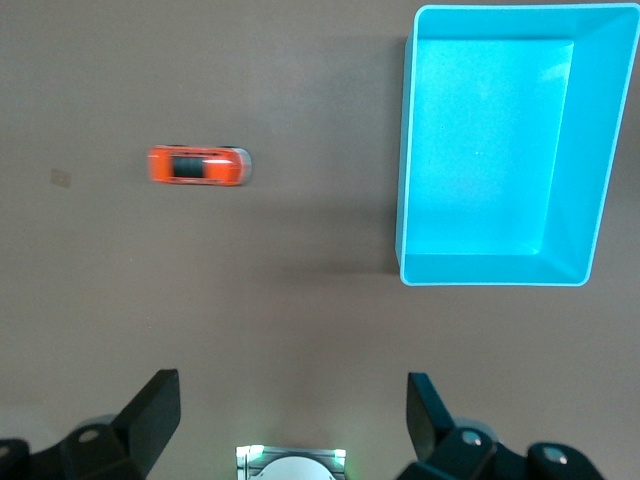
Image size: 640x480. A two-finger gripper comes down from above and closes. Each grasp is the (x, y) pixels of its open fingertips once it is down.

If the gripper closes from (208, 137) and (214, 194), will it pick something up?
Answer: Yes

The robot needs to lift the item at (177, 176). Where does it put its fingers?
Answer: [[198, 140], [200, 190]]

